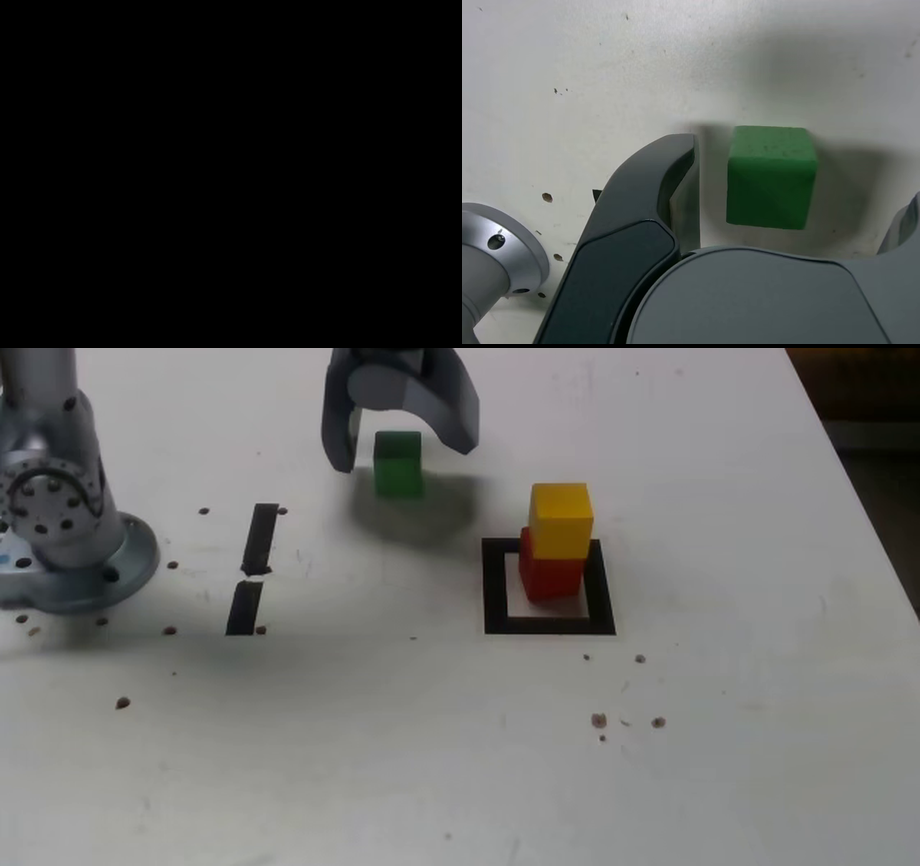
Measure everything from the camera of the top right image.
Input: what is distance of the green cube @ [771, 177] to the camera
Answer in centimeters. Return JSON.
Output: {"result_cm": 11.7}
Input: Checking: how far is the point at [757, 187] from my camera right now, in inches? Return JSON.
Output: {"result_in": 4.7}
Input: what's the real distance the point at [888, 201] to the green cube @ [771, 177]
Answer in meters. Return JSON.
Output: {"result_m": 0.091}
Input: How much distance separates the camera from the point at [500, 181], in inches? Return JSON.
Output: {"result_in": 8.3}
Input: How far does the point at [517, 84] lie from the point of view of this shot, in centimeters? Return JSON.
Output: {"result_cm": 16.7}
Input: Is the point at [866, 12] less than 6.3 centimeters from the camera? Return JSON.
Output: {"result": false}
